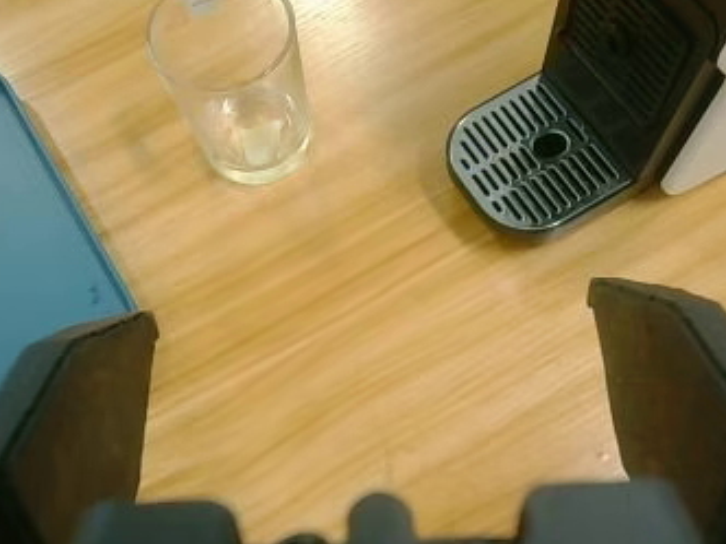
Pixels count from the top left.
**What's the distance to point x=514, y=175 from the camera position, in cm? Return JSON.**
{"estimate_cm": 35.2}

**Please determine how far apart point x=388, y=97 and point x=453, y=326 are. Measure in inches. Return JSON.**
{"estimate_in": 6.0}

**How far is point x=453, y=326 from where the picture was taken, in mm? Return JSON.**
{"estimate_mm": 343}

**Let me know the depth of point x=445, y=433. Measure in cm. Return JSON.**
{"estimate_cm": 31.9}

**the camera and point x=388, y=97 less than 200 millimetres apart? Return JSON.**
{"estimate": false}

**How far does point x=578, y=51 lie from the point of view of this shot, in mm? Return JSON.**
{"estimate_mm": 331}

